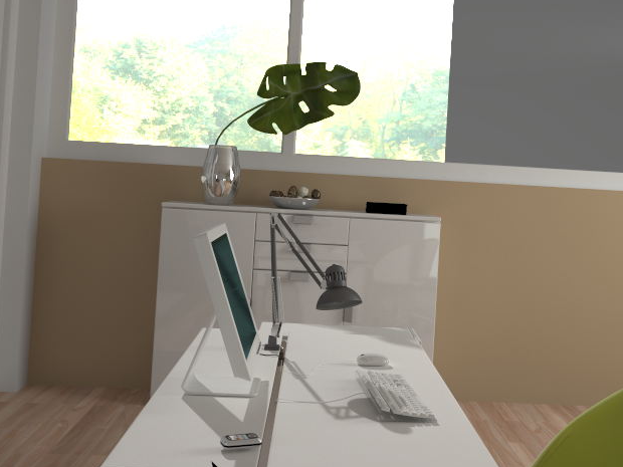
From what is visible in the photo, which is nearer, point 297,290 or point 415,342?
point 415,342

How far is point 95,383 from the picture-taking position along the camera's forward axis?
17.4 ft

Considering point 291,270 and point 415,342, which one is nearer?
point 415,342

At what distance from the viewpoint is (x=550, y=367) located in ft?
17.4

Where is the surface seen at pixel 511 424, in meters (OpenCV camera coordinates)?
(1.09, 1.03, 4.83)

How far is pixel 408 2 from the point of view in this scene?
5.26 metres

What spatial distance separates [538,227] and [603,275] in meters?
0.50

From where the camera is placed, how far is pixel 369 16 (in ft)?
17.3

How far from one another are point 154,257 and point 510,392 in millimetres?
2253

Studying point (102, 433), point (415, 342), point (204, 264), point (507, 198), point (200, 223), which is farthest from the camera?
point (507, 198)

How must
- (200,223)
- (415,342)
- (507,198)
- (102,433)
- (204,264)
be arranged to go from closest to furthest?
(204,264)
(415,342)
(102,433)
(200,223)
(507,198)

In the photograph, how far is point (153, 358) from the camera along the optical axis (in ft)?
16.1

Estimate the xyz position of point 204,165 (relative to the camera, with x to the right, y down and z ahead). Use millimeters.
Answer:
(-589, -381, 4942)

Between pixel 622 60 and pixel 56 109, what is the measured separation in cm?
343

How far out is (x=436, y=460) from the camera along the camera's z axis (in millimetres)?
1902

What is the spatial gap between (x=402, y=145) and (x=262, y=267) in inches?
46.0

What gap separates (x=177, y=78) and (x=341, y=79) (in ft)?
3.36

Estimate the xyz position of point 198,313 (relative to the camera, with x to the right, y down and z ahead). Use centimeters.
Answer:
(-60, 43, 489)

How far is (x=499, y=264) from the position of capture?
17.2ft

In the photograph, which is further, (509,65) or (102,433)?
(509,65)

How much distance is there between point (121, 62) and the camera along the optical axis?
5290mm

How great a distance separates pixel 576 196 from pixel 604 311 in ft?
2.36

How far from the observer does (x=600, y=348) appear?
5.28 m
